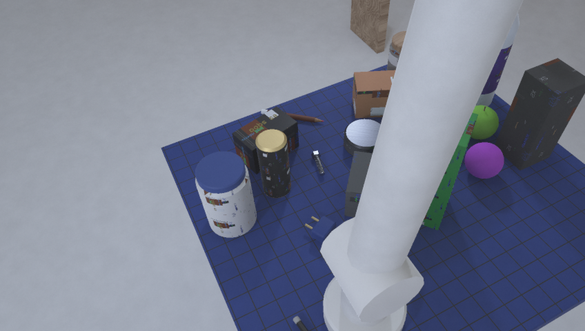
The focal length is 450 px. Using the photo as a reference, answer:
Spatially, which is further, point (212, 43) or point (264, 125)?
point (212, 43)

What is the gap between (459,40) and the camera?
1.024 feet

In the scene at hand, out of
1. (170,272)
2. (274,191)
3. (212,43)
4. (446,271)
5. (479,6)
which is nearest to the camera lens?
(479,6)

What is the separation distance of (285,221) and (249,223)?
2.69 inches

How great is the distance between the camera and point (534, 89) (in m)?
0.751

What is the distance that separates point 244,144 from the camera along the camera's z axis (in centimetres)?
84.3

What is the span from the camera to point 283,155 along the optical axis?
2.494 ft

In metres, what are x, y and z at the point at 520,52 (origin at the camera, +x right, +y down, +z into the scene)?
(1.127, -0.561, 2.234)

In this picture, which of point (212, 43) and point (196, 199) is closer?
point (196, 199)

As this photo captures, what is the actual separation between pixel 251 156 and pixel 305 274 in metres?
0.246

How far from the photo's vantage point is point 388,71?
0.951 meters

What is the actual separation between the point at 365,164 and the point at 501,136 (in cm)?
28.8

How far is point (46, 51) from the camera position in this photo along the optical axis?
246.5cm

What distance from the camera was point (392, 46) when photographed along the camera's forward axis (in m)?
0.977

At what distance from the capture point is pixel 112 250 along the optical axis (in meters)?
1.609

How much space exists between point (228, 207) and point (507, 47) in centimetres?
60.3

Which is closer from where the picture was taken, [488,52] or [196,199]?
[488,52]

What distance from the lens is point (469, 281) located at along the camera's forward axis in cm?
71.4

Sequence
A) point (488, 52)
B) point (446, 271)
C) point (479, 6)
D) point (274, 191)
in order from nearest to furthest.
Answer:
1. point (479, 6)
2. point (488, 52)
3. point (446, 271)
4. point (274, 191)

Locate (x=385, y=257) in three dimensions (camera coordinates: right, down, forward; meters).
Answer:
(0.103, 0.102, 0.502)

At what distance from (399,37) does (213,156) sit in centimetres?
50.3

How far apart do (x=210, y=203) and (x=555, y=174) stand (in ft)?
2.083

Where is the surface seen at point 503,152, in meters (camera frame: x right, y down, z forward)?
(0.408, -0.026, 0.876)
